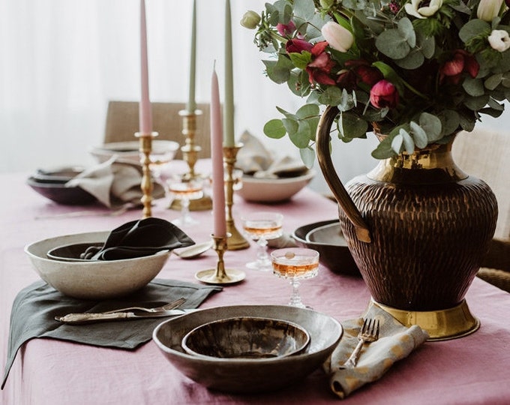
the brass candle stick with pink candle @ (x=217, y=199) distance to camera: 1.90 meters.
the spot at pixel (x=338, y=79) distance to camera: 1.60 meters.
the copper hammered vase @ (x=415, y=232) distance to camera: 1.62 meters.
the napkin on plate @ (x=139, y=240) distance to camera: 1.91 meters.
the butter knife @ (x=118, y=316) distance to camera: 1.74 meters.
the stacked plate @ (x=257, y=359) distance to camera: 1.47 meters.
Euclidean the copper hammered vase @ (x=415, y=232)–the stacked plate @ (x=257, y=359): 0.31 meters.
